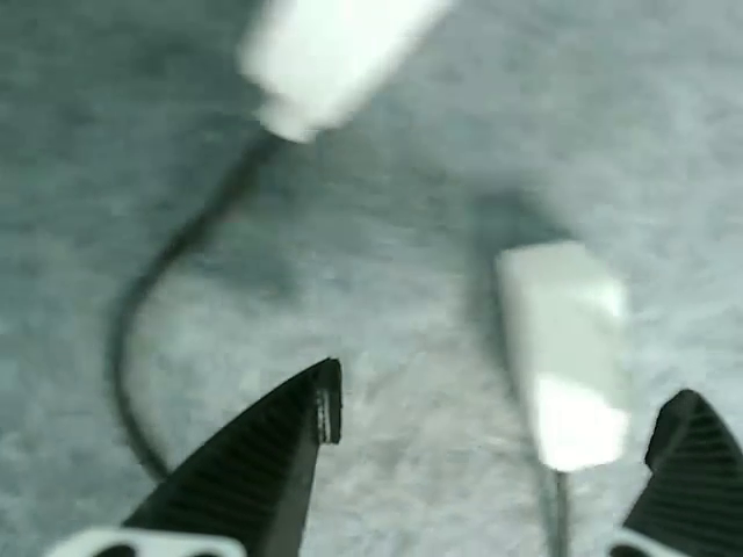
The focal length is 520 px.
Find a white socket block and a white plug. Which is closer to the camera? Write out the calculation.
White socket block: at (565, 349), depth ≈ 11.6 cm
White plug: at (331, 52), depth ≈ 9.5 cm
Compare the depths: 9.5 < 11.6
Closer: white plug
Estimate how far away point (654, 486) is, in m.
0.084
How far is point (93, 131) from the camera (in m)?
0.119
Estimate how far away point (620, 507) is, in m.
0.162
